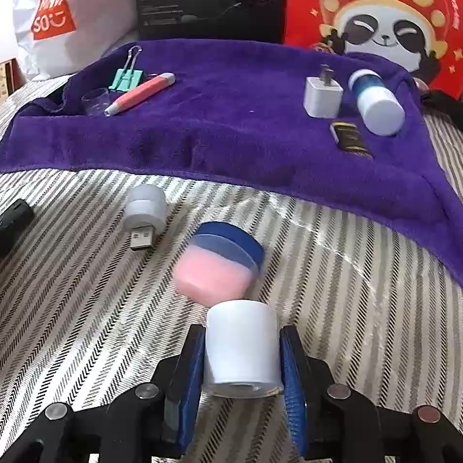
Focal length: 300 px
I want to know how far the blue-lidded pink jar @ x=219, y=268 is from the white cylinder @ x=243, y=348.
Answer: 44 mm
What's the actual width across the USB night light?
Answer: 23 mm
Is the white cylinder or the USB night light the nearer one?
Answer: the white cylinder
